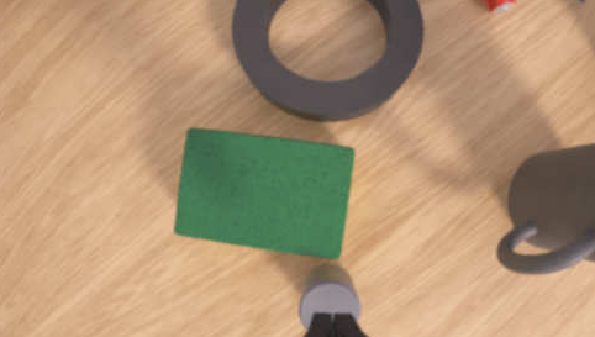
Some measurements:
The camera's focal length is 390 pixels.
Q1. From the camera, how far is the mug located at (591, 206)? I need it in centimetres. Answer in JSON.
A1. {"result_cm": 14.2}

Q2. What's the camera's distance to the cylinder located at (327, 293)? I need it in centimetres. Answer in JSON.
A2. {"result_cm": 18.9}

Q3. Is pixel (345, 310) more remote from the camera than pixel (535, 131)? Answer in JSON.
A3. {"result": false}

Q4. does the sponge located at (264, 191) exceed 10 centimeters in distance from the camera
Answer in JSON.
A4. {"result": true}

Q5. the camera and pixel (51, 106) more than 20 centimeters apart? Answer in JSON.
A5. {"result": true}

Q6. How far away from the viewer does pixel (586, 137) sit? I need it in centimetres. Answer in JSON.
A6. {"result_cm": 23.0}

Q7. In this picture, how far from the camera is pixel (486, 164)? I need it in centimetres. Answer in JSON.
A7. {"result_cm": 23.4}

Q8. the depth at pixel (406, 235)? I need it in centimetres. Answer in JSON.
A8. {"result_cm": 23.5}

